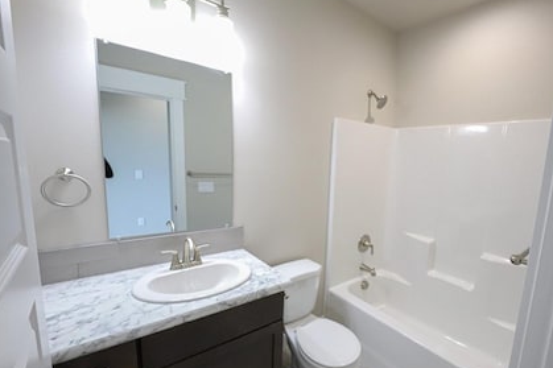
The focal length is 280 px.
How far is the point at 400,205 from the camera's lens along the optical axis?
7.45ft

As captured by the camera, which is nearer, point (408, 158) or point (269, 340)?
point (269, 340)

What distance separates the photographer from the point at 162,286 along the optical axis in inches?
53.2

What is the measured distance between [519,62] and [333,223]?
1638 millimetres

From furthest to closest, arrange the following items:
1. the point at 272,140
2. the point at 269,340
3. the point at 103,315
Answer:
1. the point at 272,140
2. the point at 269,340
3. the point at 103,315

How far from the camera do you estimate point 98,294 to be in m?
1.20

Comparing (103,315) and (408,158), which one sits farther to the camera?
(408,158)

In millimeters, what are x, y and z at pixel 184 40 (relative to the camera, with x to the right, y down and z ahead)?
(-415, -690, 1538)

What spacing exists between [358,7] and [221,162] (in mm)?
1560

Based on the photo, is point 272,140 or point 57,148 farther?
point 272,140

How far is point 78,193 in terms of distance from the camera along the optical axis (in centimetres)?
137

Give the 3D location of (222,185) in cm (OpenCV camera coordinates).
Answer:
(-27, 2, 168)

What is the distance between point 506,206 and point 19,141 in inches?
87.0

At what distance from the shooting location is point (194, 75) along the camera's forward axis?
1.59 meters

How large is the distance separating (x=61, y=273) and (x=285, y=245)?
1134 millimetres

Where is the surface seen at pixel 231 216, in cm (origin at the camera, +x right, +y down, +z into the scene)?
(-23, 20, 172)

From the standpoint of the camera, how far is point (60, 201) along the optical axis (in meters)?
1.34

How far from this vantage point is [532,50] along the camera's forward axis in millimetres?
1600

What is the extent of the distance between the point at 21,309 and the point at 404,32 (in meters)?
2.78

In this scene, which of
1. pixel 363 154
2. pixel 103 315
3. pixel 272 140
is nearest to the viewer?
pixel 103 315

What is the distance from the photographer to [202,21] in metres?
1.57

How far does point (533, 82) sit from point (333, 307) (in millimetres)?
2044

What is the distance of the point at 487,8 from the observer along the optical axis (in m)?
1.80
